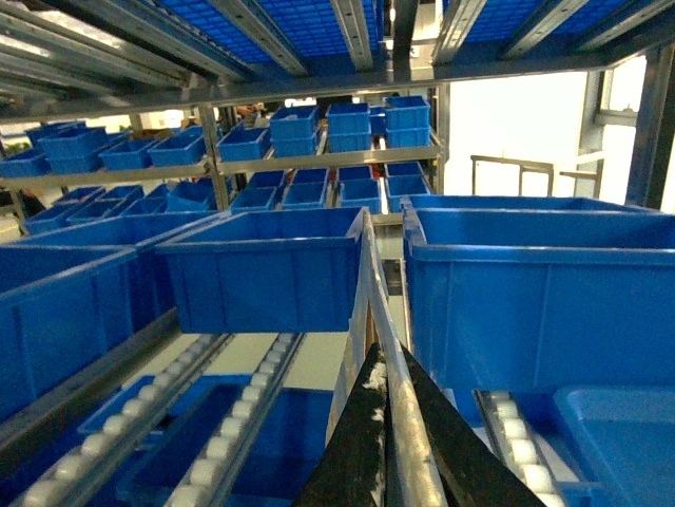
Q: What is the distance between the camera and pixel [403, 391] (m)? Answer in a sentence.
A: The camera is separated from pixel [403, 391] by 0.078 m.
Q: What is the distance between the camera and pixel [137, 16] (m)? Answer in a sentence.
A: The camera is separated from pixel [137, 16] by 0.549 m.
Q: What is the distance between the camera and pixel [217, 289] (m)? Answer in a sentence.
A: The camera is separated from pixel [217, 289] by 0.728 m.
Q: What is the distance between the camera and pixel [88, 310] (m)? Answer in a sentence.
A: The camera is separated from pixel [88, 310] by 0.592 m.
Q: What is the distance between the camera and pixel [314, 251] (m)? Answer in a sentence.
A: The camera is separated from pixel [314, 251] by 0.696 m.
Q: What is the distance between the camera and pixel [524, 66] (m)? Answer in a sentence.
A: The camera is separated from pixel [524, 66] by 0.886 m.
